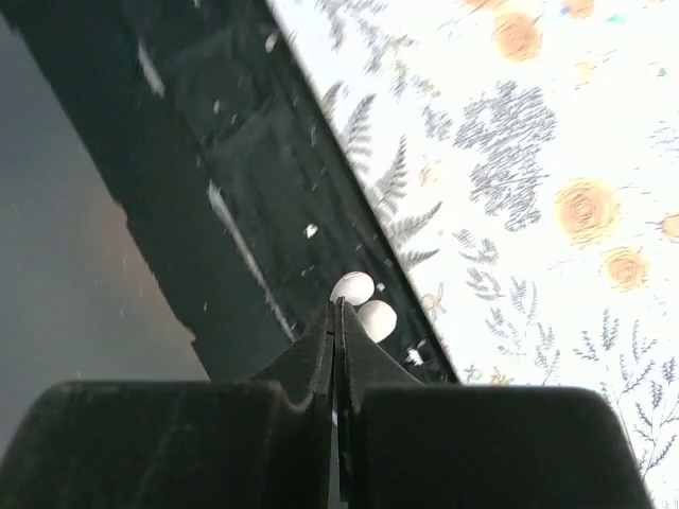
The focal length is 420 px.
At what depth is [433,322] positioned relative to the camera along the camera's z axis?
24.4 centimetres

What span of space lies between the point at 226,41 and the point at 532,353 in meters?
0.254

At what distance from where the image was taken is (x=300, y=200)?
0.243m

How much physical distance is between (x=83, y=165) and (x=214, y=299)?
0.358 feet

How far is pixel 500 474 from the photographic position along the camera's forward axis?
0.096 ft

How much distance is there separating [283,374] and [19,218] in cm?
24.4

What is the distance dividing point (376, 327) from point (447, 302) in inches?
1.73

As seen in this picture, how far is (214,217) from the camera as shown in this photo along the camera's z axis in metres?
0.242

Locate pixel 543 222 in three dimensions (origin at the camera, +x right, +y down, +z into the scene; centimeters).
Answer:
(11.8, -2.1, 23.9)

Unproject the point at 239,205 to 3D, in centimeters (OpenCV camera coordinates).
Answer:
(-5.8, -3.1, 24.2)

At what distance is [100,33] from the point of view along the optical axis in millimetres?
236

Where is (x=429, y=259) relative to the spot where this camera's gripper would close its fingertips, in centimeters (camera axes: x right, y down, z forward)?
(5.3, -1.9, 9.2)

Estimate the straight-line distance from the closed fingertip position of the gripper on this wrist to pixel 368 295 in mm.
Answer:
97

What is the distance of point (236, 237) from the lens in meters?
0.241

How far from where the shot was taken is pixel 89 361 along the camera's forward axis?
0.248m

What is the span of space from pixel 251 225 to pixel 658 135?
0.239 meters

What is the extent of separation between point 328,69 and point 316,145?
0.043 m

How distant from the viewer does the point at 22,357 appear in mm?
249

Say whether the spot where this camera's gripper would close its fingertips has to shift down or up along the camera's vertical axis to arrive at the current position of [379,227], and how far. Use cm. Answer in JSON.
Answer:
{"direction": "up", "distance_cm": 3.8}

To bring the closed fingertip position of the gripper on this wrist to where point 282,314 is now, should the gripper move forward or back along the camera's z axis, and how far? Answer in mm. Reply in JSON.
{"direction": "forward", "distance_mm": 96}

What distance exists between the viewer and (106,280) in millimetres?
245

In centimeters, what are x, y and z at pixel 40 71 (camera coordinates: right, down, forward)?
(-17.2, -10.8, 23.7)
